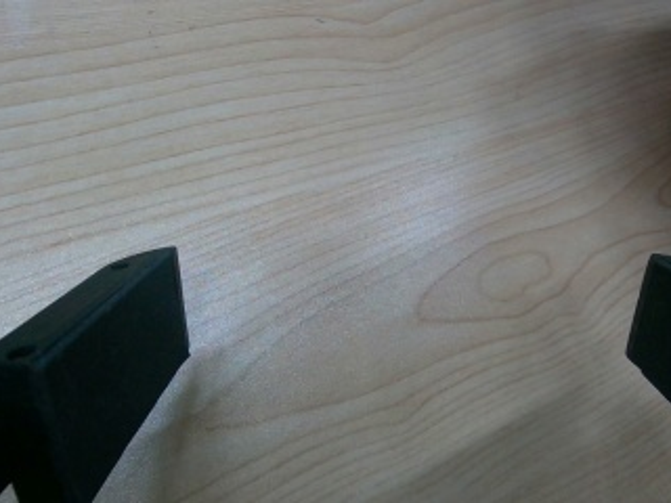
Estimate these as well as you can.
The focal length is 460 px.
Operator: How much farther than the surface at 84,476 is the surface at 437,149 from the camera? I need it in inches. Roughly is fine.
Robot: 3 inches
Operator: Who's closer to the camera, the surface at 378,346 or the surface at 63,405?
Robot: The surface at 63,405
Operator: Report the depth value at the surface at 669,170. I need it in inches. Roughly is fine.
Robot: 6 inches
